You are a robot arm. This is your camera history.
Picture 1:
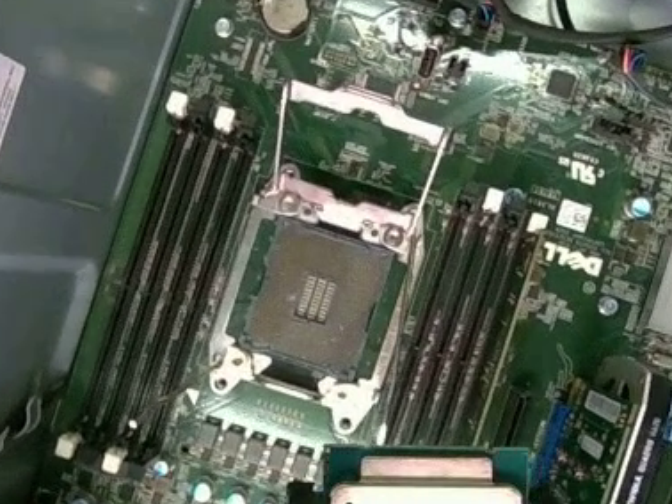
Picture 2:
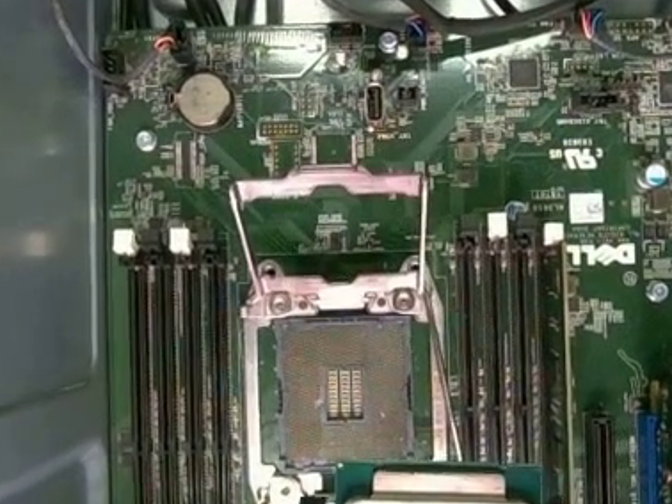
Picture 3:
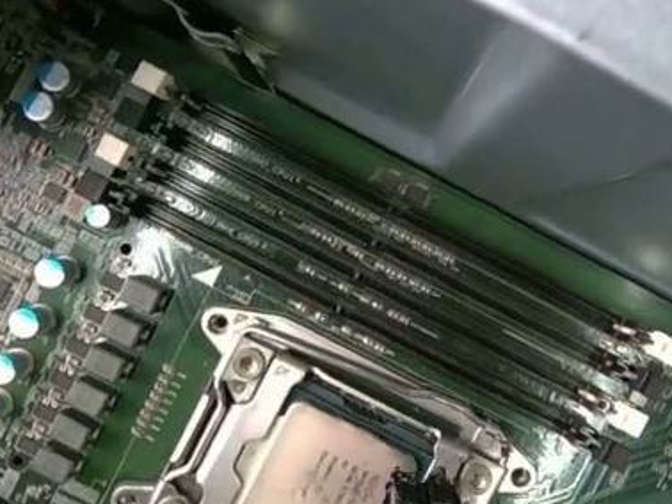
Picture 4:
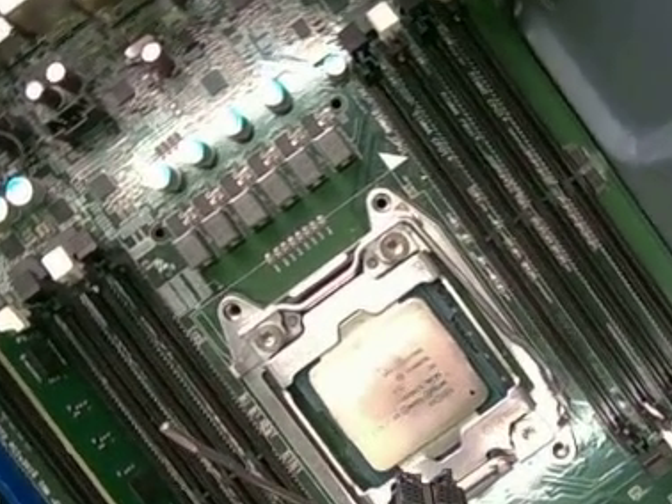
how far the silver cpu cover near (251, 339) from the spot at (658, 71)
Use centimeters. 13.2
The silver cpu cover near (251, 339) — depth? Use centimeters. 21.1
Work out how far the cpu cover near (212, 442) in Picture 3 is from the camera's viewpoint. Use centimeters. 19.1
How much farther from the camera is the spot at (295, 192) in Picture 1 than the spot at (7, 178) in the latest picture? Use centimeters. 7.4
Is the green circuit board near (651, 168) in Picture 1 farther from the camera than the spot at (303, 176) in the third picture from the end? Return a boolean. True
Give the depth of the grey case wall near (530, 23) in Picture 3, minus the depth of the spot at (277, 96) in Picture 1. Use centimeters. -26.2
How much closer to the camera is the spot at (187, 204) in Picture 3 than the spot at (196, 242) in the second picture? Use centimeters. 6.9
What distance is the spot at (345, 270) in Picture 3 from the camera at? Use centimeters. 19.2
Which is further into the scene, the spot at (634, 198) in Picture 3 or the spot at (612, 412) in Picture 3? spot at (612, 412) in Picture 3
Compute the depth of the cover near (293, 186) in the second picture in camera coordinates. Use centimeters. 21.5
